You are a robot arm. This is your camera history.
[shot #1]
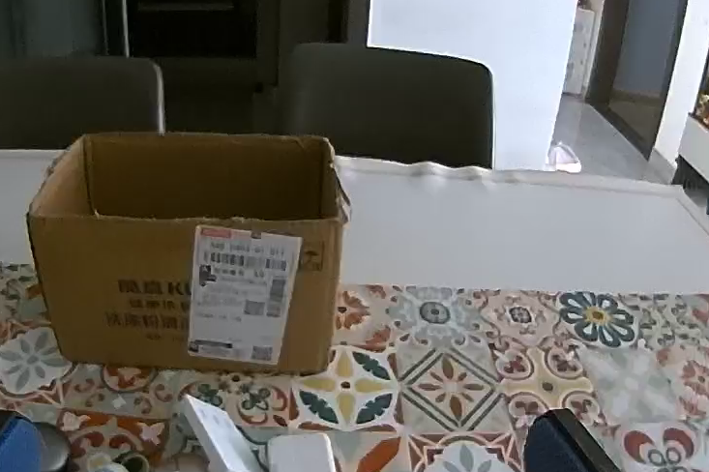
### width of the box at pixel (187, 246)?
23.4 centimetres

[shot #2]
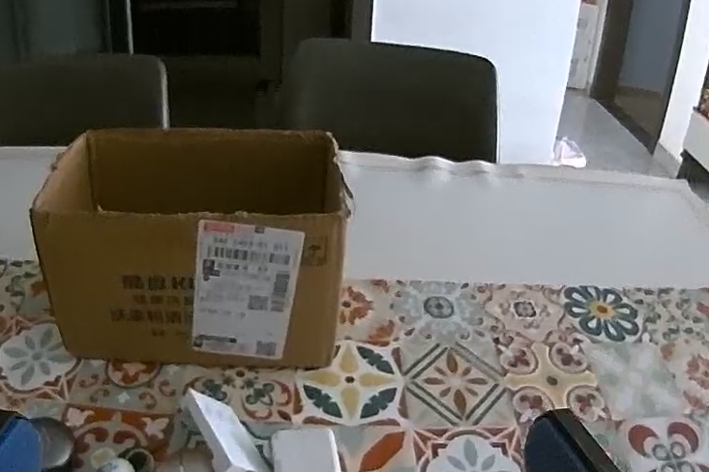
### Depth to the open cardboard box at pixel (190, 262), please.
44.0 centimetres

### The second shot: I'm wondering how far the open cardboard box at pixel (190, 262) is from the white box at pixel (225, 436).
13.0 centimetres

